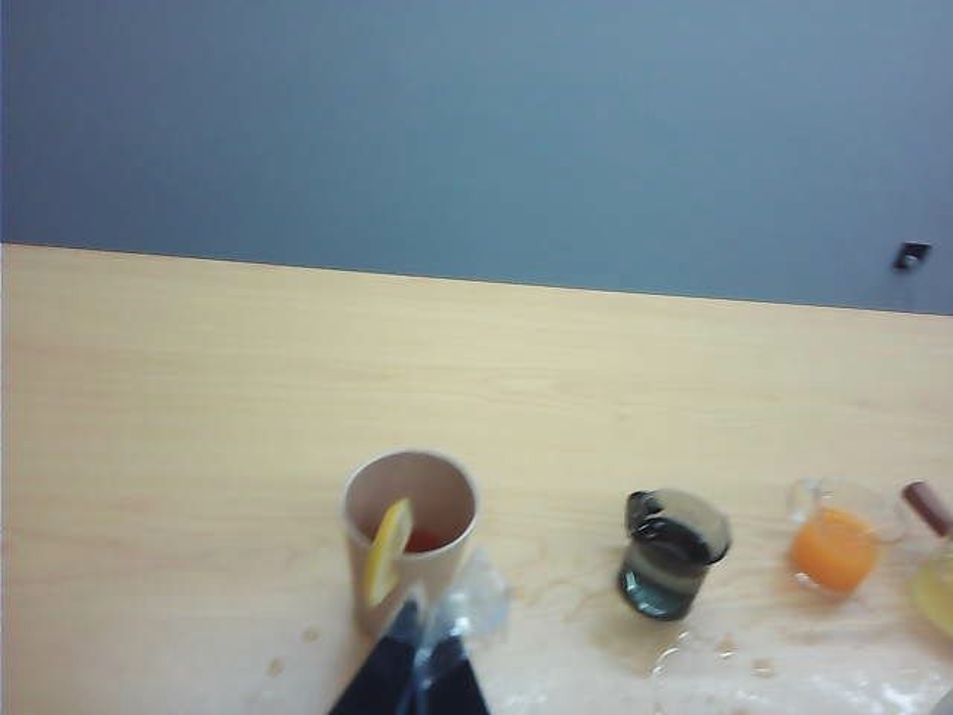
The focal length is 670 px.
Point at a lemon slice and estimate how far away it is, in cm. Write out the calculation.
Location: (395, 528)
Edges: (371, 607), (402, 500)
Size in pixels = sqrt((402 - 371)^2 + (607 - 500)^2) = 111 px
Real size ≈ 5.0 cm
Distance = focal length * real size / size in pixels = 670 * 5.0 / 111 = 30.2 cm
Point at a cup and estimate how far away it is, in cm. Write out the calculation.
Location: (849, 520)
Edges: (846, 480), (846, 593)
Size in pixels = 593 - 480 = 113 px
Real size ≈ 7.8 cm
Distance = focal length * real size / size in pixels = 670 * 7.8 / 113 = 46.2 cm
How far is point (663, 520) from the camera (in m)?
0.43
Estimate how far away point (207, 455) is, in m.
0.49
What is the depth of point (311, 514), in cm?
45.9
